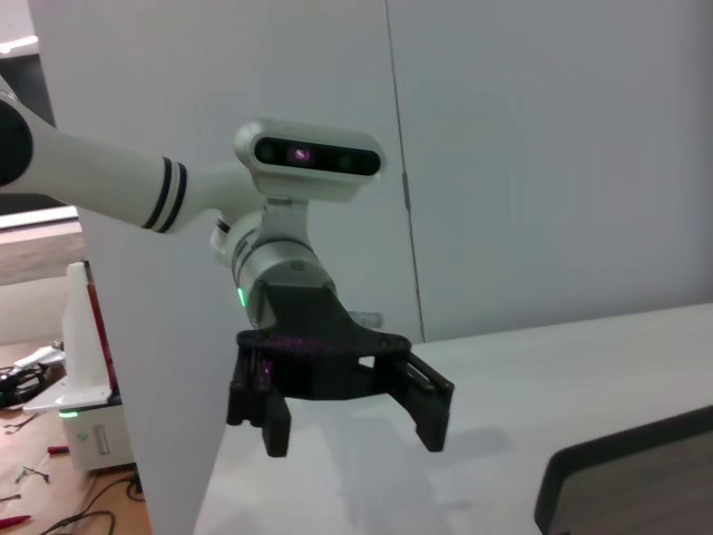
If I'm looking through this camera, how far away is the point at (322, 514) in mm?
approximately 494 mm
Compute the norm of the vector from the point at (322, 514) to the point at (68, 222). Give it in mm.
approximately 4647 mm
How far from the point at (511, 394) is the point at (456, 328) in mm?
approximately 178 mm
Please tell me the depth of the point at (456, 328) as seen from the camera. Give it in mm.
approximately 829 mm
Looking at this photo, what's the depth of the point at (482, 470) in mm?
approximately 529 mm
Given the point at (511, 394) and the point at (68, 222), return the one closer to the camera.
the point at (511, 394)
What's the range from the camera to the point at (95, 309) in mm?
approximately 2007 mm
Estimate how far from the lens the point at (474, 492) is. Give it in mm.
approximately 502 mm
